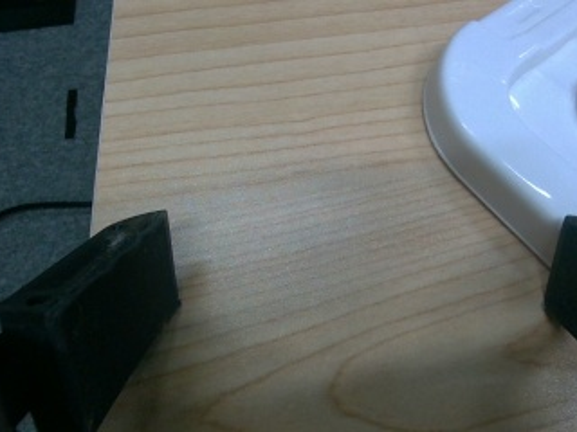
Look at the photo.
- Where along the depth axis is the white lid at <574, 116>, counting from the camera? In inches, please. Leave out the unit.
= 4.2
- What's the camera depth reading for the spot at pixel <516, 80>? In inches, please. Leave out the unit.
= 4.3
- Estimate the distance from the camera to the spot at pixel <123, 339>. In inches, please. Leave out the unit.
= 2.7
